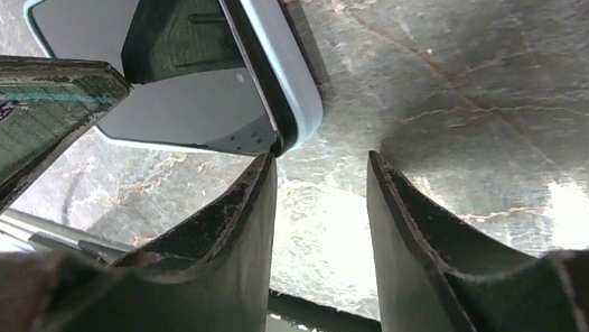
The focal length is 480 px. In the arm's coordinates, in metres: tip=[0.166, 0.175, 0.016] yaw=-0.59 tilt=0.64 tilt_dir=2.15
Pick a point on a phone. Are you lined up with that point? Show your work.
Phone: at (165, 10)
Going straight down, the gripper lands at: (342, 144)
Error right in the image ≈ -0.058 m
Error up in the image ≈ 0.037 m
Image right, in the arm's axes = (cos(yaw), sin(yaw)) = (cos(-0.59), sin(-0.59)) = (0.831, -0.556)
Image up, in the arm's axes = (-sin(yaw), cos(yaw)) = (0.556, 0.831)
Move = error right × image right + error up × image up = -0.058 × (0.831, -0.556) + 0.037 × (0.556, 0.831) = (-0.028, 0.063) m
Goal = tip + move = (0.166, 0.175) + (-0.028, 0.063) = (0.138, 0.238) m
Distance to move = √((-0.028)² + 0.063²) = 0.069 m
Lined up (within 0.02 m)? 0.069 ≥ 0.02, so no
